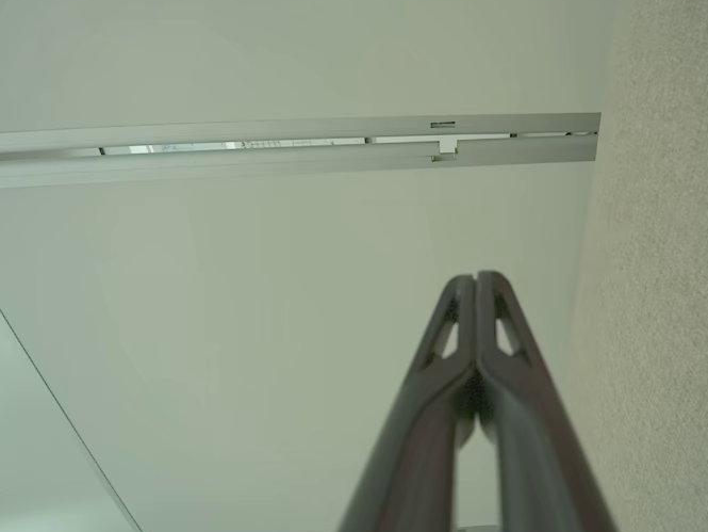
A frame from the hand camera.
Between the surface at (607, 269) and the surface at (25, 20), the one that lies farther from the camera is the surface at (25, 20).
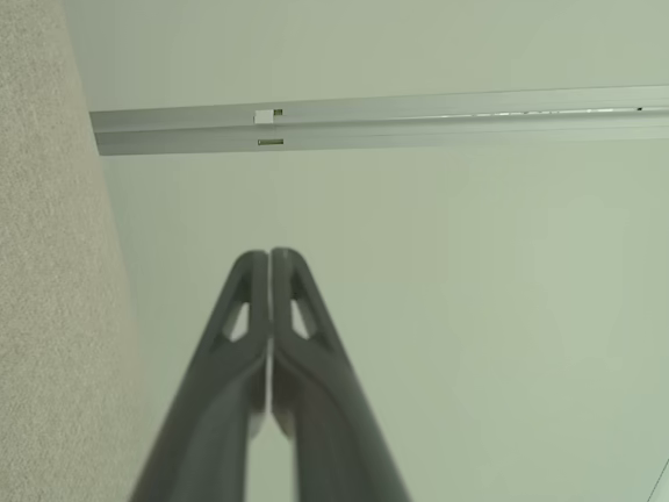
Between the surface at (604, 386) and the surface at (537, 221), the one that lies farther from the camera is the surface at (604, 386).
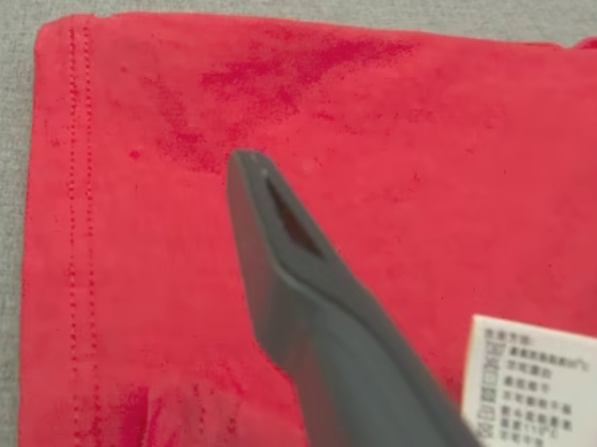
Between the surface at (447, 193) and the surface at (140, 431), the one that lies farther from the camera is the surface at (447, 193).
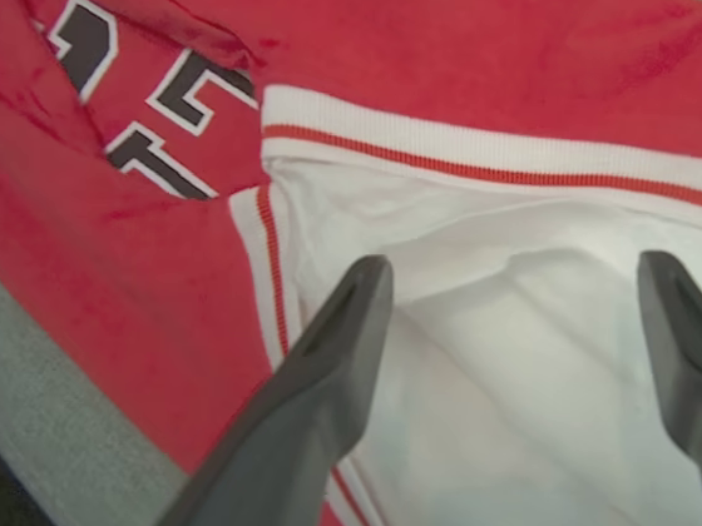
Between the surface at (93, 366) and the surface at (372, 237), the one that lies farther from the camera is the surface at (93, 366).
